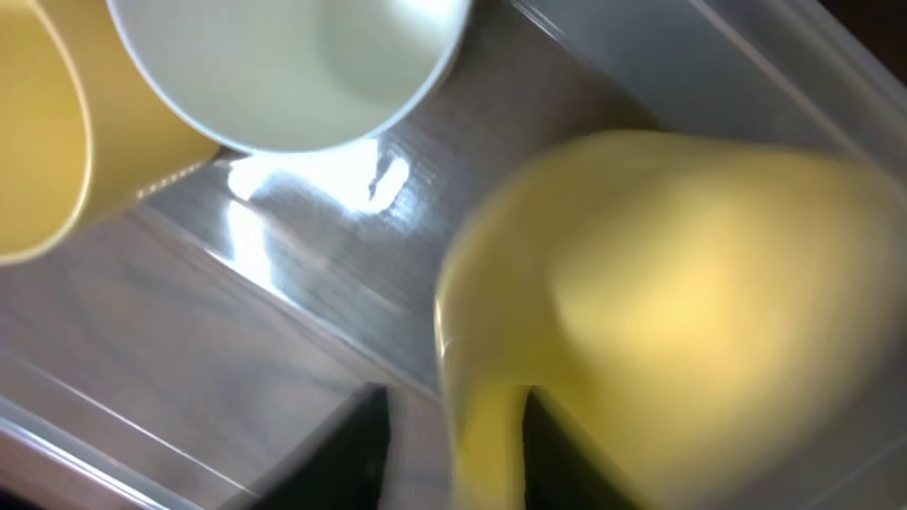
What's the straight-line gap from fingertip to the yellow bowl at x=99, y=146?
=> The gap is 9.9 centimeters.
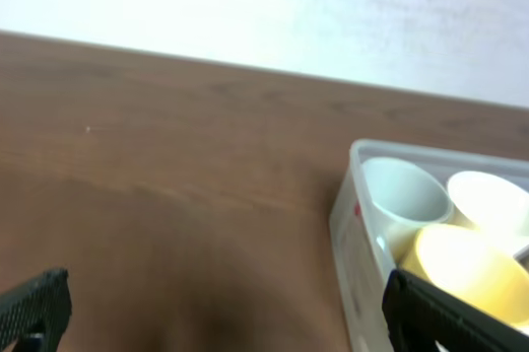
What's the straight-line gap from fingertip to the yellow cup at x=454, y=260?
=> The gap is 23.0 centimeters.
